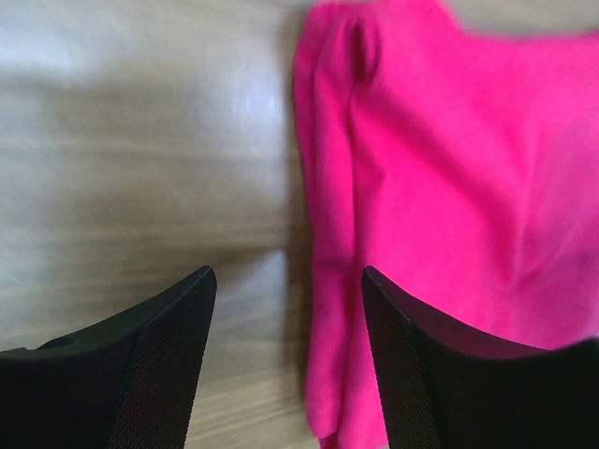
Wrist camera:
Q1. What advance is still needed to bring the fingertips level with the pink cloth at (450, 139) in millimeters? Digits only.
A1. 51

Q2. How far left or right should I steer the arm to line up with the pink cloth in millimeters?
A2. right 71

